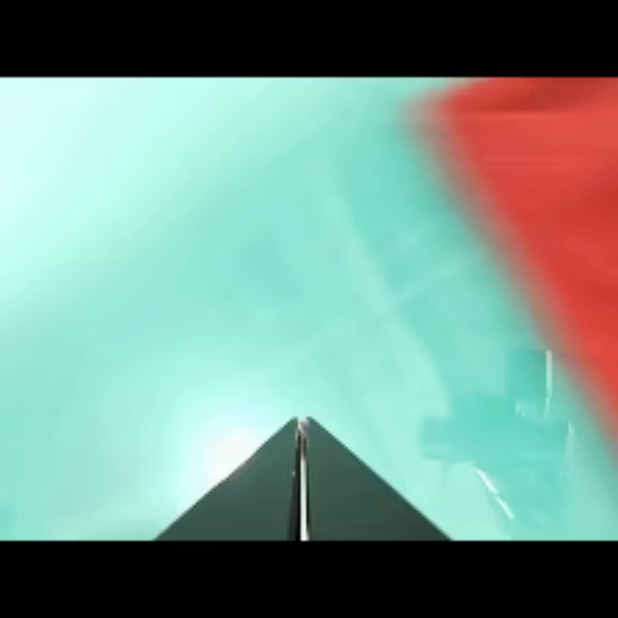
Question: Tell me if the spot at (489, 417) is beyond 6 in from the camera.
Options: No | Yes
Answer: Yes

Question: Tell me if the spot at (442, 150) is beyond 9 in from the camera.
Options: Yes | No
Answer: Yes

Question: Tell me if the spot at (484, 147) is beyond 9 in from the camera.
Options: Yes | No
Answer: Yes

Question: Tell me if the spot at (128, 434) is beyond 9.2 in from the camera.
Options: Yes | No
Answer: Yes

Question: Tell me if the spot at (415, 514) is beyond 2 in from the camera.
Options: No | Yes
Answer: Yes

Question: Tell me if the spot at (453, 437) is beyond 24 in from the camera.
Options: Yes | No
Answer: No

